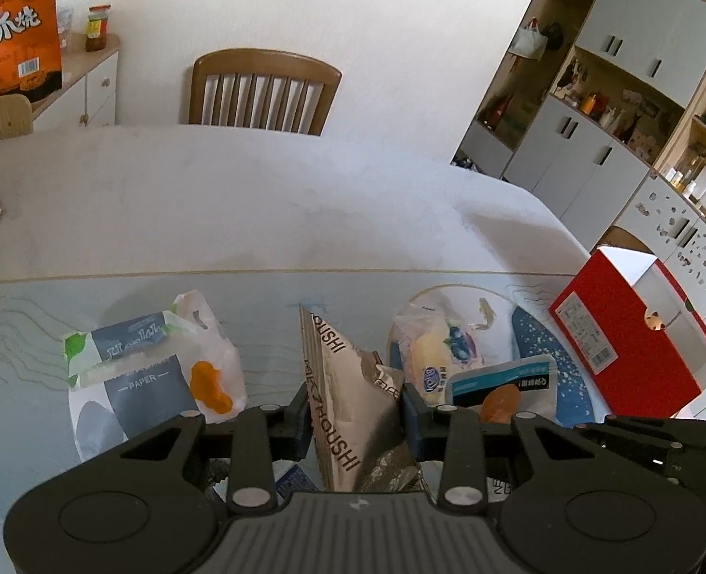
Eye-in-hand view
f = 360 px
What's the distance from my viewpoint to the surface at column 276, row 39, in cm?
88.4

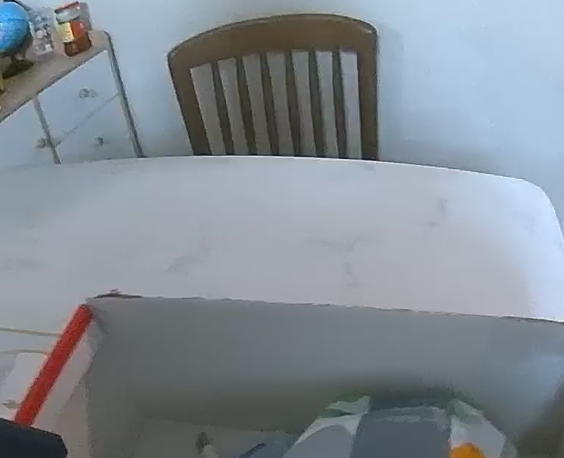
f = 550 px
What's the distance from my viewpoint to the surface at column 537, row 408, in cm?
25.4

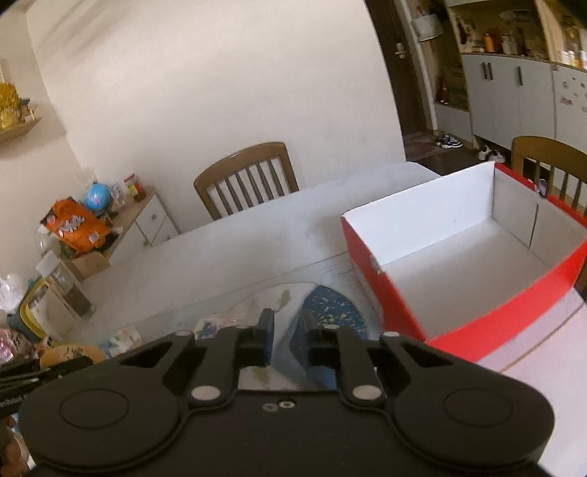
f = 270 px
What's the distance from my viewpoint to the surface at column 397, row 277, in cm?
36.9

